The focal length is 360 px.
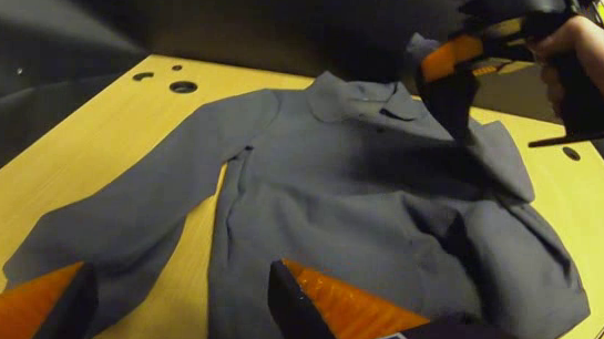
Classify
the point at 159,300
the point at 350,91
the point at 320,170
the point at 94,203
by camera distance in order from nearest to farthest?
the point at 159,300
the point at 94,203
the point at 320,170
the point at 350,91

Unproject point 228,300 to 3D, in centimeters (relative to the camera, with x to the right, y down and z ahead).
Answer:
(-5.6, 13.8, 30.2)

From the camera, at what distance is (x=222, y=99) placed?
588 mm

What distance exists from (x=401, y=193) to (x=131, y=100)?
48.0cm

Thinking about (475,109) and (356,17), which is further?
(475,109)

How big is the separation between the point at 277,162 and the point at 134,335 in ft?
1.017

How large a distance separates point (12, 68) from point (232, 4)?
516mm

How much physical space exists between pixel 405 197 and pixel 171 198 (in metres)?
0.267

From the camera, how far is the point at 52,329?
0.271 ft

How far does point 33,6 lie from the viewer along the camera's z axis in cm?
50.7

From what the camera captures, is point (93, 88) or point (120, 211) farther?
point (93, 88)

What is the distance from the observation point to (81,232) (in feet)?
0.989

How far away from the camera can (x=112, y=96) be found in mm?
564

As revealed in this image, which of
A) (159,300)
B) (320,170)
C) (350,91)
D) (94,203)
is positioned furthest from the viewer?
(350,91)

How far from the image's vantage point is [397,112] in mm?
632

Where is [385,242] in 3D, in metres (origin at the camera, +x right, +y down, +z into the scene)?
(0.095, 0.090, 0.377)

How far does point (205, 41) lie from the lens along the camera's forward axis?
0.670 meters

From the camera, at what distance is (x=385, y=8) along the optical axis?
0.554 meters

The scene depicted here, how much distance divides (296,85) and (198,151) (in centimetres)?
32.0

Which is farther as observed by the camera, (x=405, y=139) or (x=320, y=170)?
(x=405, y=139)

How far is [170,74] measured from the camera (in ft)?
2.188

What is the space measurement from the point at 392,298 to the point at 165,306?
210 millimetres

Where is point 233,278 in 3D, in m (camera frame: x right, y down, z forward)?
(-0.058, 0.120, 0.323)
